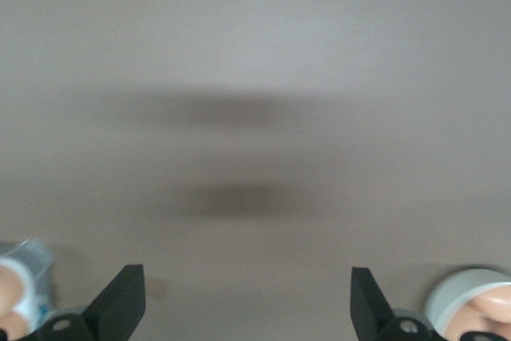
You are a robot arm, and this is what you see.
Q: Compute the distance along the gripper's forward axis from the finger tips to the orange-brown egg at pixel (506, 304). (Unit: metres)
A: 0.145m
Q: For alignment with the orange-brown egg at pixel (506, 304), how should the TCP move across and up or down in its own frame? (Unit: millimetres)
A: right by 228mm, down by 104mm
